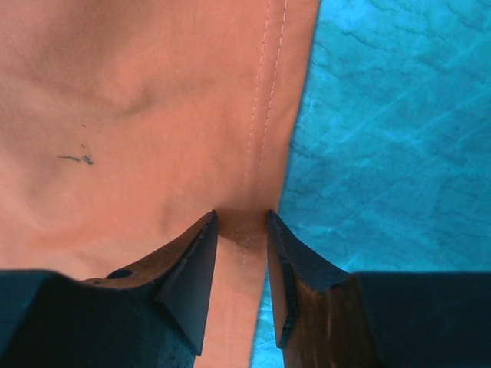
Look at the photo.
how far is the hand from the orange cloth at (149, 110) at the finger tips
Roughly is fine. Tell me briefly.
Around 7 centimeters, I'd say.
